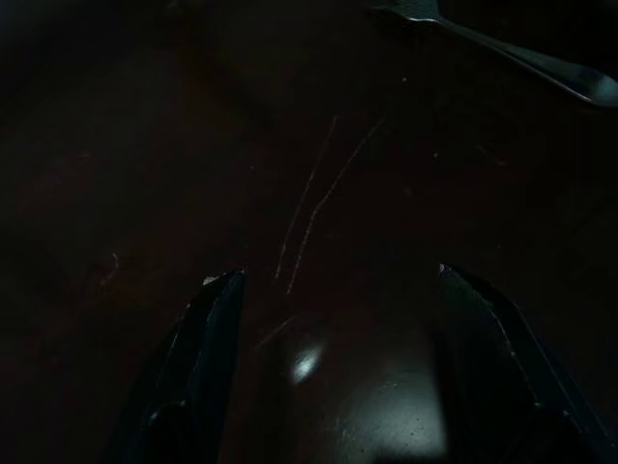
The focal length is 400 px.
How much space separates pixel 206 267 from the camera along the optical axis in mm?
181

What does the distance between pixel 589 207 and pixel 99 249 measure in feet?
0.737

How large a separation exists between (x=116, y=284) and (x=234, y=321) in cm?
11.3

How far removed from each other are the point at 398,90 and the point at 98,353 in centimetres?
19.9

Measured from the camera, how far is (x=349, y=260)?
6.57 inches

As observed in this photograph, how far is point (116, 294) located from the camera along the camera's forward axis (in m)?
0.185

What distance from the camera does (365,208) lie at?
181mm

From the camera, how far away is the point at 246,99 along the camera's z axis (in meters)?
0.249

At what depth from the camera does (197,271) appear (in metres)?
0.181

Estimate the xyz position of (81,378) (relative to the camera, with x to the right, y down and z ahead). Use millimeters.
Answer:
(-95, 64, 164)

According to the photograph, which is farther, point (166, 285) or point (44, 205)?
point (44, 205)

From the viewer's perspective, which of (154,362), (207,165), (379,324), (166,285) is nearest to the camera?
(154,362)

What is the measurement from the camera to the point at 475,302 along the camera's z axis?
0.292ft

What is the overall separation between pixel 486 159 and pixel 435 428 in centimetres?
11.8

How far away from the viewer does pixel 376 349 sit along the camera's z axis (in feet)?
0.469

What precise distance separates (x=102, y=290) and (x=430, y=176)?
0.163 metres

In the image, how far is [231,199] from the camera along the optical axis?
0.203 metres

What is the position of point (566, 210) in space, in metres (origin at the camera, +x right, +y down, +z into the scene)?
(0.103, -0.006, 0.158)

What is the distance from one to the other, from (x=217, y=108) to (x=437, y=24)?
145 mm

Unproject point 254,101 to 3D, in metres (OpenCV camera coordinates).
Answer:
(-0.034, -0.077, 0.246)

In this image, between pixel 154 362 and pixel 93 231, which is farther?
pixel 93 231

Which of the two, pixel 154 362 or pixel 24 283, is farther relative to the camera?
pixel 24 283

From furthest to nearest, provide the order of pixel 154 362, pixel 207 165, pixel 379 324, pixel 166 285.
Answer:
pixel 207 165 > pixel 166 285 > pixel 379 324 > pixel 154 362
